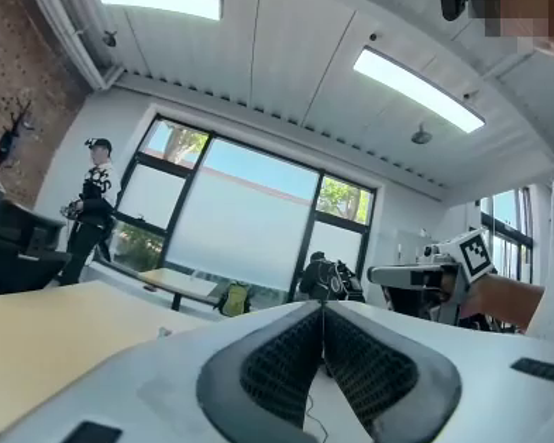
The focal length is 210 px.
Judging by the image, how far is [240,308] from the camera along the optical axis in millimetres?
2514

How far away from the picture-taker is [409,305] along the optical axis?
0.955 ft

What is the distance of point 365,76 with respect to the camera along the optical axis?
156.1cm

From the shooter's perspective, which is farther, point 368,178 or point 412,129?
point 368,178

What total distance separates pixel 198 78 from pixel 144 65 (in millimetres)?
858

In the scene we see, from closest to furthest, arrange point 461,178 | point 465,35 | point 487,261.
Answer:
1. point 487,261
2. point 465,35
3. point 461,178

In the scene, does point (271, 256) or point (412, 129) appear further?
point (271, 256)

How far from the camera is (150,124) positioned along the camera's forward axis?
2.798 metres

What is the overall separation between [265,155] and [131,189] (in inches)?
76.22

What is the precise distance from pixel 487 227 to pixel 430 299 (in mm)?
5316

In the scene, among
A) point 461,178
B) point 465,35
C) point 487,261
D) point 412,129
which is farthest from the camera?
point 461,178

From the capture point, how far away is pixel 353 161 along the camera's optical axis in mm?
2756

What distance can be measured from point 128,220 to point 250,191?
5.555 ft

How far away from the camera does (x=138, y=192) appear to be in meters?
2.744

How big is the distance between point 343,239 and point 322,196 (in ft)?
2.308

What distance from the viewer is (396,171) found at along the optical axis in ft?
9.272

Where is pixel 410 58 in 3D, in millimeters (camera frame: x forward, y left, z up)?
(1189, -1024, 1304)

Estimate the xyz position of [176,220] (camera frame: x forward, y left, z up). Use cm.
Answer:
(277.0, 131.6, -0.7)

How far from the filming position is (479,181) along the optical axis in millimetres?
2151

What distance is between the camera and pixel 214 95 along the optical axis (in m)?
2.570

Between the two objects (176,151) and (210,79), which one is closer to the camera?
(210,79)

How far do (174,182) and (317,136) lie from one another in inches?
81.13

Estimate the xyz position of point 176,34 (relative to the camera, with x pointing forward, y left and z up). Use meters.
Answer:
(1.685, 1.133, 1.861)
